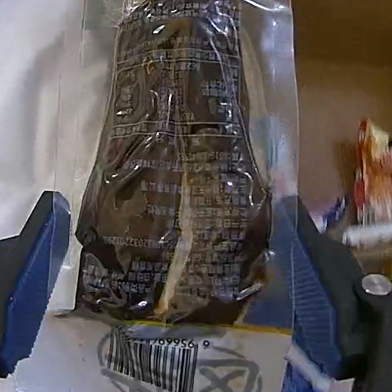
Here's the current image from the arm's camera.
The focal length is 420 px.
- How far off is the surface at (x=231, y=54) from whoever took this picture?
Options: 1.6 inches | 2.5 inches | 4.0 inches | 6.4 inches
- 4.0 inches
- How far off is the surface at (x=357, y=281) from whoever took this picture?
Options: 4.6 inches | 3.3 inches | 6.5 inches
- 3.3 inches
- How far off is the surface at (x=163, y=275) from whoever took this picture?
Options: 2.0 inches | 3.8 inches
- 3.8 inches
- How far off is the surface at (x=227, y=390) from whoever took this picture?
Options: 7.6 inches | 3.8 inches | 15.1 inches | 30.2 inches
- 3.8 inches
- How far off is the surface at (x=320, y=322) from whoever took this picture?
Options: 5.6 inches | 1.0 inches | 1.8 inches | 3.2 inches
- 3.2 inches
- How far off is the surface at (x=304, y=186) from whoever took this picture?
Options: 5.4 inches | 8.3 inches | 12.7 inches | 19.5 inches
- 12.7 inches
